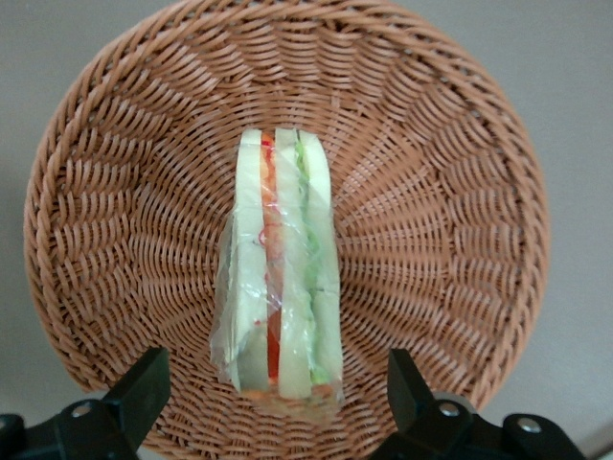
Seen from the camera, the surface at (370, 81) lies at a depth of 0.214 meters.
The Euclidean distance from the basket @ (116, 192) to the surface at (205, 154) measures 0.062 meters.
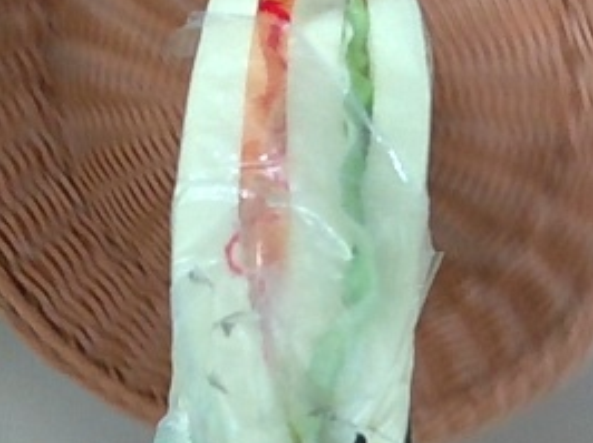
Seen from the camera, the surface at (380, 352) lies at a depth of 0.142 meters.
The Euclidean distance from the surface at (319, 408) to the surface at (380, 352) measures 0.014 meters.
